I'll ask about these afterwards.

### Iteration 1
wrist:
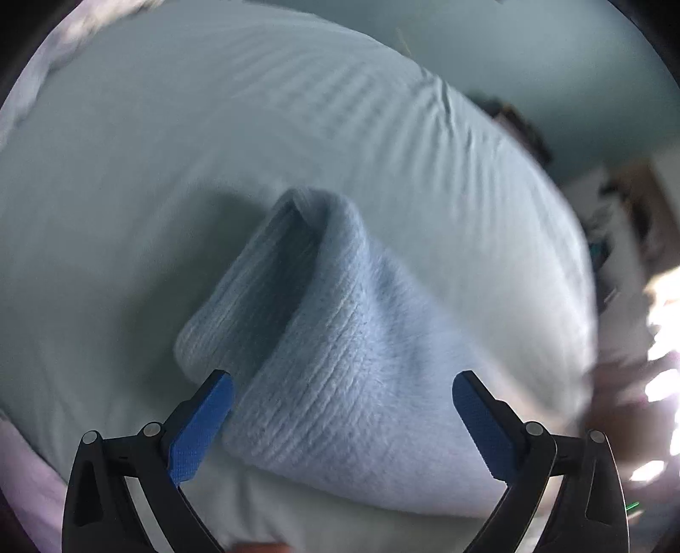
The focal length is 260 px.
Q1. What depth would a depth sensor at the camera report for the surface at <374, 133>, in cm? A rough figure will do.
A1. ~30 centimetres.

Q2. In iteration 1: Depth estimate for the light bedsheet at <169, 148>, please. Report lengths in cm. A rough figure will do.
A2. ~19 centimetres.


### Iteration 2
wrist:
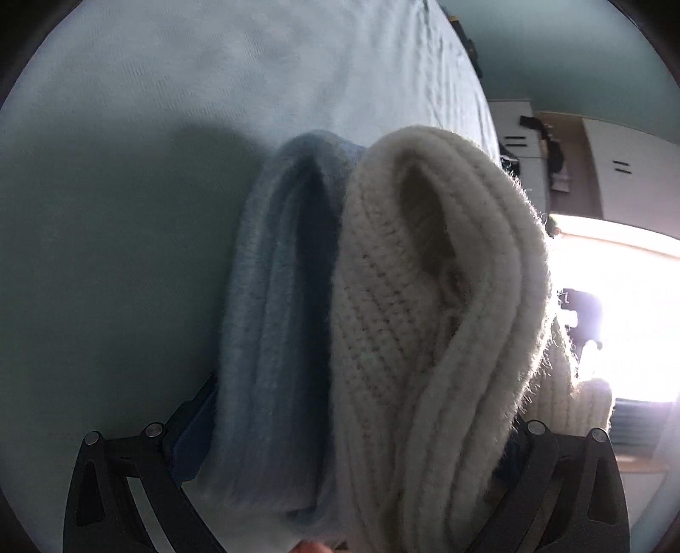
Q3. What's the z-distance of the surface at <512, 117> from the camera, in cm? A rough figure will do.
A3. ~109 centimetres.

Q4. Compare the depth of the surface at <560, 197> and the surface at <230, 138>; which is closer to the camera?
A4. The surface at <230, 138>.

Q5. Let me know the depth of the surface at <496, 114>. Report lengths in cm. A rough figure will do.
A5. ~115 centimetres.

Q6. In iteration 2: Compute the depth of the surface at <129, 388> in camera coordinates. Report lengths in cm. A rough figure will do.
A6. ~7 centimetres.

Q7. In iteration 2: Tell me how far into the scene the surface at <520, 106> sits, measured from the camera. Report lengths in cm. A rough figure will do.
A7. ~104 centimetres.


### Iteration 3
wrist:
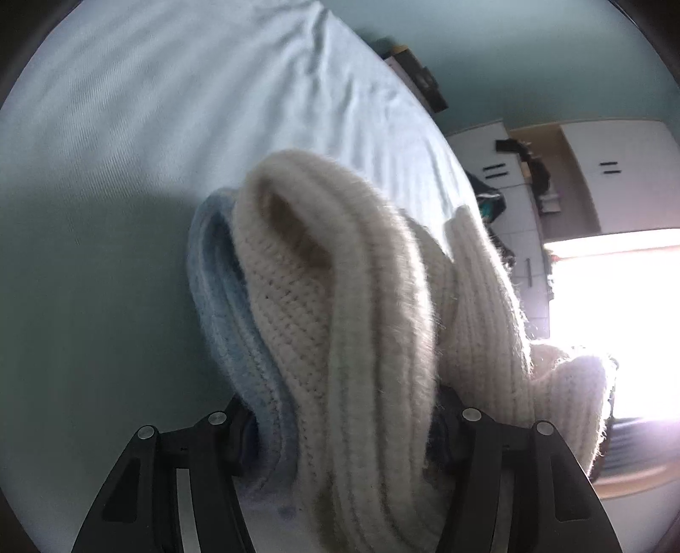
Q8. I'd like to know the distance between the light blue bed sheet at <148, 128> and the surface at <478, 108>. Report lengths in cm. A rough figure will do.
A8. ~164 centimetres.

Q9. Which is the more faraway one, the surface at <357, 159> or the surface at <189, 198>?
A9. The surface at <357, 159>.

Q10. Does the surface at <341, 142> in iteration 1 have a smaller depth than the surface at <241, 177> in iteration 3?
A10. No.

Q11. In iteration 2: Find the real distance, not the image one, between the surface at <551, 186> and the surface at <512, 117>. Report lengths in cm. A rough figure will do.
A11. ~53 centimetres.

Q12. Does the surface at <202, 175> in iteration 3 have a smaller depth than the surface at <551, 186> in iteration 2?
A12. Yes.

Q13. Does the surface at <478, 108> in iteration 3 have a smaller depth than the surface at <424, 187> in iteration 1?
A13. No.

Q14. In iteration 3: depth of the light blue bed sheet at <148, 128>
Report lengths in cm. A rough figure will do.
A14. ~7 centimetres.

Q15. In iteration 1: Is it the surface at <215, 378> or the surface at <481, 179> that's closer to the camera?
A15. The surface at <215, 378>.

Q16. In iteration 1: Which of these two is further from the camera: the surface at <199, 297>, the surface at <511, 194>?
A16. The surface at <511, 194>.

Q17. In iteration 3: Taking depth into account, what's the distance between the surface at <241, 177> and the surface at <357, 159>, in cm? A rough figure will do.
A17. ~11 centimetres.

